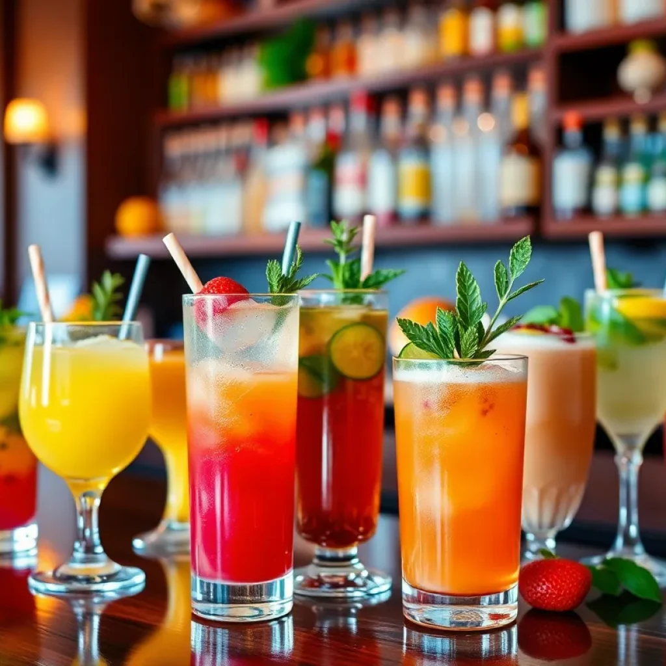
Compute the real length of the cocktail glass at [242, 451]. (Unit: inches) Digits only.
6.1

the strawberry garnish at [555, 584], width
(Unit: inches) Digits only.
1.0

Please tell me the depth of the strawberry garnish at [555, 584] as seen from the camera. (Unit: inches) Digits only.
28.8

